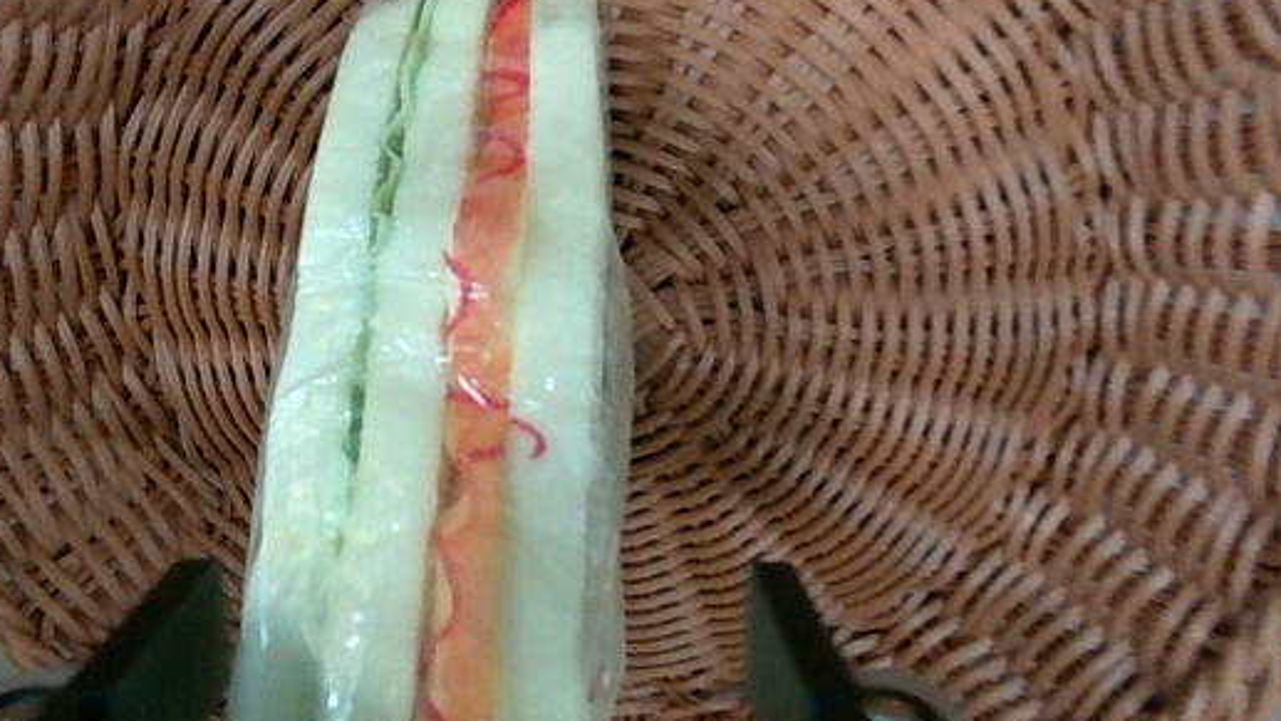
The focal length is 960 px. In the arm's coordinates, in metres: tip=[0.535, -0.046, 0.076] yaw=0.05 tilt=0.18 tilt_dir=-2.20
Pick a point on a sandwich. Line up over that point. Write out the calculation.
Sandwich: pixel (447, 439)
Where the gripper would land: (492, 583)
Offset right in the picture ≈ -0.002 m
Offset up in the picture ≈ 0.034 m
Picture right, in the arm's axes = (cos(yaw), sin(yaw)) = (cos(0.05), sin(0.05)) = (0.999, 0.050)
Picture up, in the arm's axes = (-sin(yaw), cos(yaw)) = (-0.050, 0.999)
Move = offset right × picture right + offset up × picture up = -0.002 × (0.999, 0.050) + 0.034 × (-0.050, 0.999) = (-0.004, 0.034) m
New position = tip + move = (0.535, -0.046) + (-0.004, 0.034) = (0.531, -0.012) m
Length of the move = √((-0.004)² + 0.034²) = 0.034 m
Lined up to begin with (within 0.02 m)? 0.034 ≥ 0.02, so no
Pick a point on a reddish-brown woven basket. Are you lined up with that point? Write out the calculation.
Reddish-brown woven basket: pixel (955, 239)
Where the gripper would land: (492, 583)
Offset right in the picture ≈ 0.088 m
Offset up in the picture ≈ 0.046 m
Picture right, in the arm's axes = (cos(yaw), sin(yaw)) = (cos(0.05), sin(0.05)) = (0.999, 0.050)
Picture up, in the arm's axes = (-sin(yaw), cos(yaw)) = (-0.050, 0.999)
Move = offset right × picture right + offset up × picture up = 0.088 × (0.999, 0.050) + 0.046 × (-0.050, 0.999) = (0.086, 0.050) m
New position = tip + move = (0.535, -0.046) + (0.086, 0.050) = (0.621, 0.004) m
Length of the move = √(0.086² + 0.050²) = 0.099 m
Lined up (within 0.02 m)? 0.099 ≥ 0.02, so no
